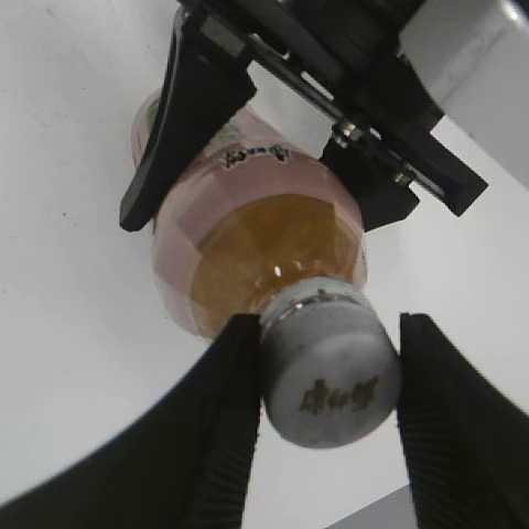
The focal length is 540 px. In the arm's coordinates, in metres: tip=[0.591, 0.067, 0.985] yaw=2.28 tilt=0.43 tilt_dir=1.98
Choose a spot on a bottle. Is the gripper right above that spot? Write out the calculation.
Bottle: at (258, 226)
Going straight down, the gripper lands at: (332, 357)
Offset right in the picture ≈ -0.005 m
Offset up in the picture ≈ 0.017 m
Picture right, in the arm's axes = (cos(yaw), sin(yaw)) = (cos(2.28), sin(2.28)) = (-0.651, 0.759)
Picture up, in the arm's axes = (-sin(yaw), cos(yaw)) = (-0.759, -0.651)
Move = offset right × picture right + offset up × picture up = -0.005 × (-0.651, 0.759) + 0.017 × (-0.759, -0.651) = (-0.010, -0.015) m
Target = tip + move = (0.591, 0.067) + (-0.010, -0.015) = (0.581, 0.052) m
Distance to move = √((-0.010)² + (-0.015)²) = 0.018 m
Lined up (within 0.02 m)? 0.018 < 0.02, so yes
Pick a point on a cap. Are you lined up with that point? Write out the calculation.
Cap: at (331, 371)
Going straight down, the gripper lands at: (332, 357)
Offset right in the picture ≈ -0.005 m
Offset up in the picture ≈ 0.007 m, after correcting for the viewing angle (in raw pixels, the point is below the landing spot)
Picture right, in the arm's axes = (cos(yaw), sin(yaw)) = (cos(2.28), sin(2.28)) = (-0.651, 0.759)
Picture up, in the arm's axes = (-sin(yaw), cos(yaw)) = (-0.759, -0.651)
Move = offset right × picture right + offset up × picture up = -0.005 × (-0.651, 0.759) + 0.007 × (-0.759, -0.651) = (-0.002, -0.008) m
Target = tip + move = (0.591, 0.067) + (-0.002, -0.008) = (0.589, 0.059) m
Distance to move = √((-0.002)² + (-0.008)²) = 0.008 m
Lined up (within 0.02 m)? 0.008 < 0.02, so yes
